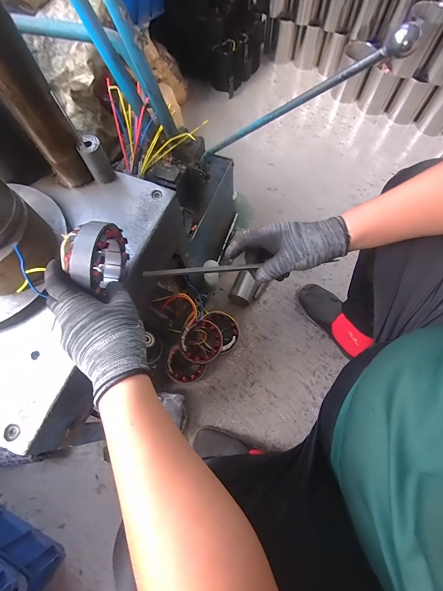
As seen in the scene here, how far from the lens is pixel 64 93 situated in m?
0.610

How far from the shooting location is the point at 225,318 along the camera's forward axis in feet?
2.766

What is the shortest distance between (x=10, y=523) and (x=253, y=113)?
5.117ft

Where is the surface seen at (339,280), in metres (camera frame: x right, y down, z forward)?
(0.375, -0.046, 0.920)

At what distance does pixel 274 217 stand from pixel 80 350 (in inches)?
33.29

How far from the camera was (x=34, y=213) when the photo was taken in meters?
0.446

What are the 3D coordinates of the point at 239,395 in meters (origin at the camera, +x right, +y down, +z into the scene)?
(0.050, 0.279, 0.810)

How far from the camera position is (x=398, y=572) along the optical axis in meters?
0.246

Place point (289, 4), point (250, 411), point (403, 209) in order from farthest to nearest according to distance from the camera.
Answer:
1. point (289, 4)
2. point (250, 411)
3. point (403, 209)

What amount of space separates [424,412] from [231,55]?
4.556 ft

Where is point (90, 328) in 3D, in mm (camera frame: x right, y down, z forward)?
(-144, 36, 318)

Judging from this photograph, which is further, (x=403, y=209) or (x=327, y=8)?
(x=327, y=8)

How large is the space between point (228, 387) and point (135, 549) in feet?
1.914

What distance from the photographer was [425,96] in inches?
42.52

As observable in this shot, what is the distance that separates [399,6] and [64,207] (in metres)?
1.311

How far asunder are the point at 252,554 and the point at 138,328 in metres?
0.240

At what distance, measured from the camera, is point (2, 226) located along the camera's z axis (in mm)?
375

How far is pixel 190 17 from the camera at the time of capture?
1054 millimetres

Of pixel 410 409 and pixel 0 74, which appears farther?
pixel 0 74

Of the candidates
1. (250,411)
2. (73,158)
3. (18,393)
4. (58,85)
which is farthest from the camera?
(250,411)

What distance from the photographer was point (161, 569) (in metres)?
0.230

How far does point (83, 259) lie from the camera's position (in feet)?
1.145

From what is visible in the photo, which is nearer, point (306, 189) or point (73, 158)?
point (73, 158)
